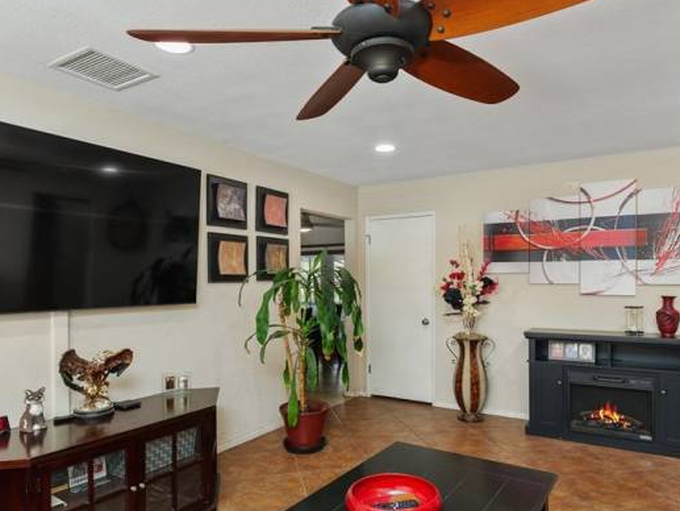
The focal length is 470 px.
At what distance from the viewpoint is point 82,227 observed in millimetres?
2796

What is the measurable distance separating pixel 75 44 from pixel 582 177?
4039mm

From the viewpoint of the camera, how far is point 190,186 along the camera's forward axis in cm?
347

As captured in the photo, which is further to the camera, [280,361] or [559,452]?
[280,361]

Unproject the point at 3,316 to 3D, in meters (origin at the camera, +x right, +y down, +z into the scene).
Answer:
(-1.78, 0.33, 2.52)

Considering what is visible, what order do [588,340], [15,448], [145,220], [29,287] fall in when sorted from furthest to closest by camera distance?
[588,340] → [145,220] → [29,287] → [15,448]

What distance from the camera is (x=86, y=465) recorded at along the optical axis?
2.24 meters

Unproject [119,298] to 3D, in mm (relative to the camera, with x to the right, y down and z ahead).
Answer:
(-1391, 275, 2996)

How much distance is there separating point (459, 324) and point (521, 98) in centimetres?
266

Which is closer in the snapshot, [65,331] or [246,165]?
[65,331]

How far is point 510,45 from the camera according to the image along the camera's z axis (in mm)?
2234

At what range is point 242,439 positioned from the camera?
12.8 feet

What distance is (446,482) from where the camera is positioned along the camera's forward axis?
1.97 metres

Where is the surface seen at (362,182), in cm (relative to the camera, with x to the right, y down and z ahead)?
(26, -83, 540)

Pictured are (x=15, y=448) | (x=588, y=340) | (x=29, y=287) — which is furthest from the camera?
(x=588, y=340)

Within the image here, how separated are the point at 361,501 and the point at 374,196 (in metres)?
4.18

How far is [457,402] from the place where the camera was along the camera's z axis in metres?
4.70

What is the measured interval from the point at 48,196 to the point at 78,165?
0.88 feet

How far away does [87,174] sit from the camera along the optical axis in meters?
2.84

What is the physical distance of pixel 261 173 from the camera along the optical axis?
13.8 ft

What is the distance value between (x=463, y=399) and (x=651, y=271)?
202 cm

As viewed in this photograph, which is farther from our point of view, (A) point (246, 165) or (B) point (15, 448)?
(A) point (246, 165)

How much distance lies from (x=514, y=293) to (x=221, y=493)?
10.5 feet
